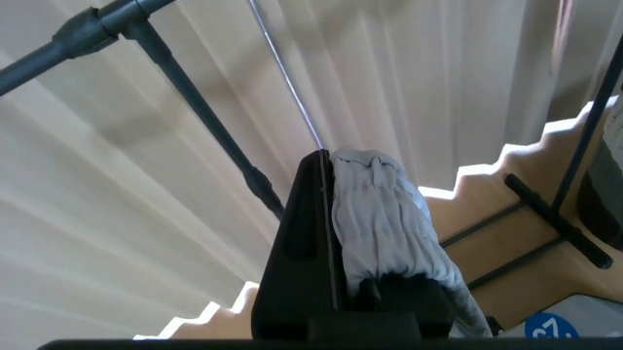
d(point (171,251), point (177,279)) (inches)	7
true distance point (504,164) to point (576,217) (inches)	11
closest to lens, point (504,164) or point (171,251)	point (171,251)
distance between point (94,112) and point (259,180) (inches)	14
camera proximity point (259,180) vs point (38,290)	point (259,180)
which farther point (576,217) or point (94,112)	point (576,217)
point (177,279) camera range (inches)	42
